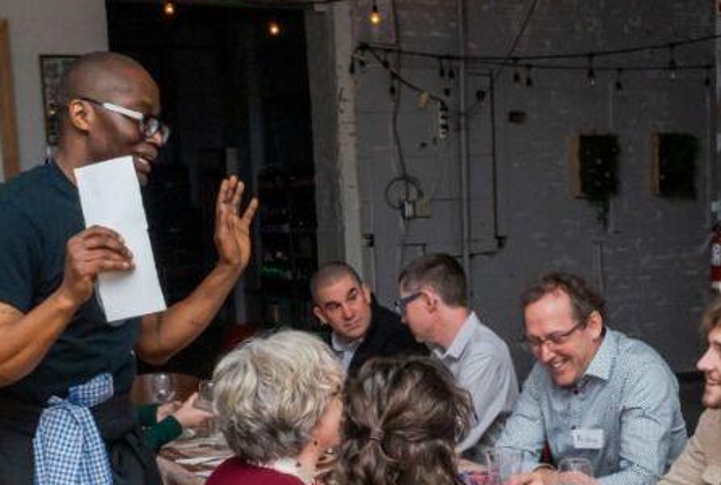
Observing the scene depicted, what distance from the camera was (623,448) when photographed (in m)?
3.18

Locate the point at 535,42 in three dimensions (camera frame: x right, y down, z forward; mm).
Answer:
(1352, -1538, 8307)

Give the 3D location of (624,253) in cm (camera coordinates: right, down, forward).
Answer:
(216, 9, 874)

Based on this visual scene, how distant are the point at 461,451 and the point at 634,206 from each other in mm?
5486

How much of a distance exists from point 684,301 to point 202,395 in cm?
619

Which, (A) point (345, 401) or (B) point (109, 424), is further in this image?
(B) point (109, 424)

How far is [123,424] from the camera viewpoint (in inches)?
94.8

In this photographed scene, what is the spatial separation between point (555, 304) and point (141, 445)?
1.39 m

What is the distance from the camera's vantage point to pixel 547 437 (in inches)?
137

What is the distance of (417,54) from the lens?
7763 millimetres

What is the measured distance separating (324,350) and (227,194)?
1.73 ft

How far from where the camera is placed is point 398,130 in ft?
25.3

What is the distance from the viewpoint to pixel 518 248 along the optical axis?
8.24 meters

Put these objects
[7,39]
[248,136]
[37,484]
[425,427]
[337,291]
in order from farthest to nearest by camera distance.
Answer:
[248,136] > [7,39] > [337,291] > [37,484] > [425,427]

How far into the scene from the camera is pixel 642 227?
8.82 metres

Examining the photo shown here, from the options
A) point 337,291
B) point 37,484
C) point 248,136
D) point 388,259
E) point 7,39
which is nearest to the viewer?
point 37,484

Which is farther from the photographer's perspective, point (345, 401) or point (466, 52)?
point (466, 52)

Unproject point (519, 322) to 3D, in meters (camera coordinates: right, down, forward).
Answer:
(1.22, 0.61, 8.14)

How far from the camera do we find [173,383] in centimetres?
477

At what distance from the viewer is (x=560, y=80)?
840 centimetres

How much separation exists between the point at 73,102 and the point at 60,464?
779 millimetres

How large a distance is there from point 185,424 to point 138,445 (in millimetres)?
864

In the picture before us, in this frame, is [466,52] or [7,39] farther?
[466,52]
